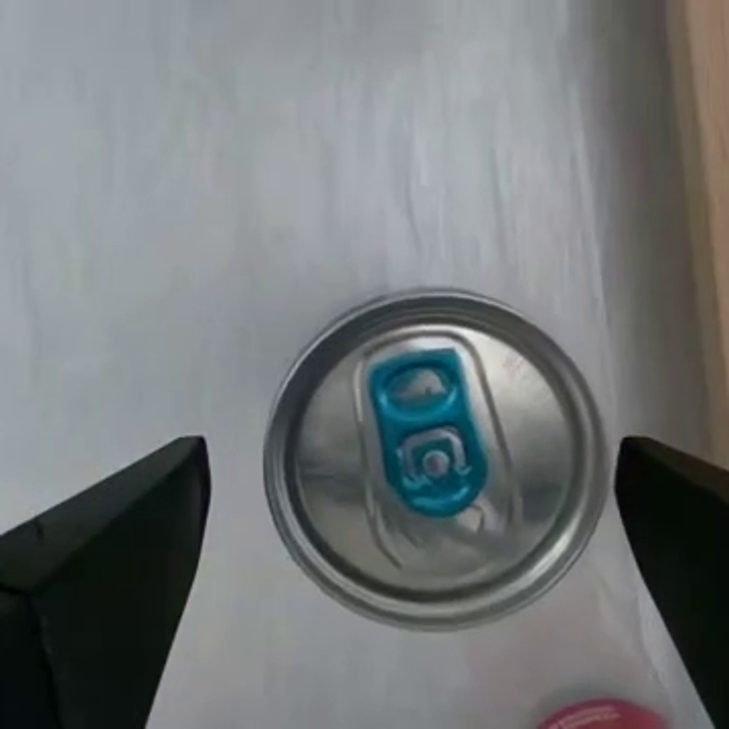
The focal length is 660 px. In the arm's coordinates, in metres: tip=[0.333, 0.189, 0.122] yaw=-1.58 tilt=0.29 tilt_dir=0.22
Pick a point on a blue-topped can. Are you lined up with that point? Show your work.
Blue-topped can: at (438, 476)
Spot straight below the gripper: (422, 475)
Error right in the picture ~ 0.002 m
Error up in the picture ~ 0.002 m
Picture right, in the arm's axes = (cos(yaw), sin(yaw)) = (cos(-1.58), sin(-1.58)) = (-0.009, -1.000)
Picture up, in the arm's axes = (-sin(yaw), cos(yaw)) = (1.000, -0.009)
Move = error right * picture right + error up * picture up = 0.002 * (-0.009, -1.000) + 0.002 * (1.000, -0.009) = (0.002, -0.002) m
Target = tip + move = (0.333, 0.189) + (0.002, -0.002) = (0.335, 0.187) m
Distance to move = sqrt(0.002**2 + (-0.002)**2) = 0.003 m
Lined up (within 0.02 m)? 0.003 < 0.02, so yes
